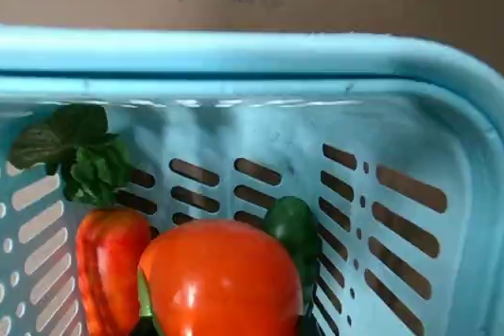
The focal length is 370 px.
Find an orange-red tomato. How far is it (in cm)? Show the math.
Position in the image: (219, 309)
Edge pixels: (162, 331), (299, 310)
Size in the image = √((299 − 162)² + (331 − 310)²) = 139 px
Actual size ≈ 5.4 cm
Distance from the camera = focal length × actual size / size in the image = 370 × 5.4 / 139 = 14.4 cm
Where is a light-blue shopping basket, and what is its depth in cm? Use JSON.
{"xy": [229, 59], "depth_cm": 7.7}
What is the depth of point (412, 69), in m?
0.082
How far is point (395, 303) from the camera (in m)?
0.153
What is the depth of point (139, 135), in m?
0.224
